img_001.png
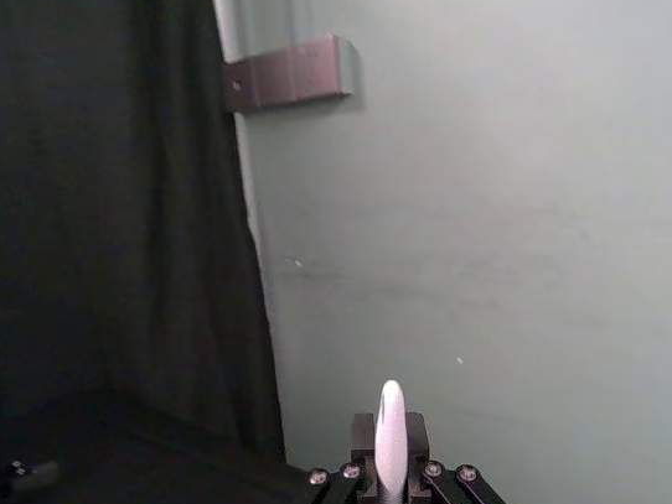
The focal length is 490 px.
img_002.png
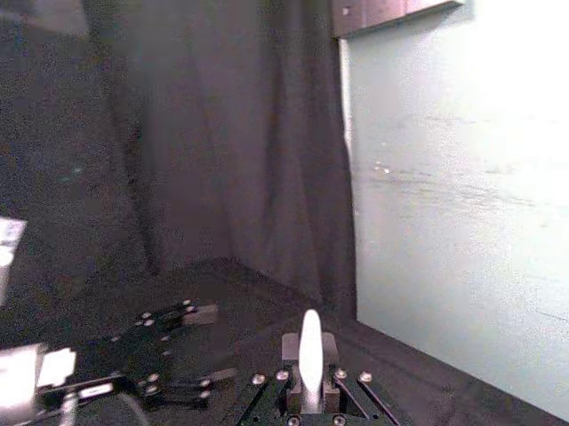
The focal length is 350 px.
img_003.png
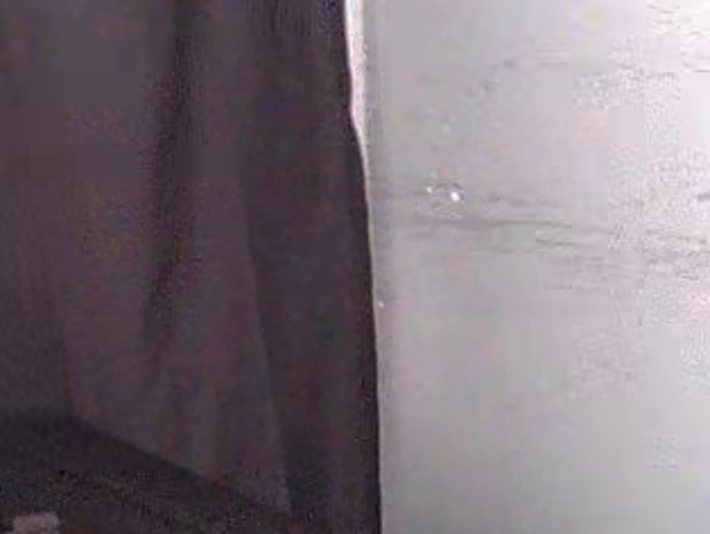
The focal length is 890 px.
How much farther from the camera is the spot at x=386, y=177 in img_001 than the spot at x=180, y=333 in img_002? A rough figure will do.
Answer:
24 cm
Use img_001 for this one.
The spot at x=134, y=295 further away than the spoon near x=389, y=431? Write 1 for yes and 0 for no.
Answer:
1
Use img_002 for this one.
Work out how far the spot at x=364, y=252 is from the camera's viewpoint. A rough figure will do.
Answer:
90 cm
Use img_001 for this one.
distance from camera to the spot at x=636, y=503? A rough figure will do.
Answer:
67 cm
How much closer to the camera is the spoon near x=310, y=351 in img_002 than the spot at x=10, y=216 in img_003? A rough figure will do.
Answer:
61 cm
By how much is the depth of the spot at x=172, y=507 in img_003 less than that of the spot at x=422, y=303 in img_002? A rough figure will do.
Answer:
18 cm
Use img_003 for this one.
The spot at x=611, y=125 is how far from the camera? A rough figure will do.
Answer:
74 cm
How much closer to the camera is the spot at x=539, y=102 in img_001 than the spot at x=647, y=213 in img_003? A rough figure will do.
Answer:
10 cm
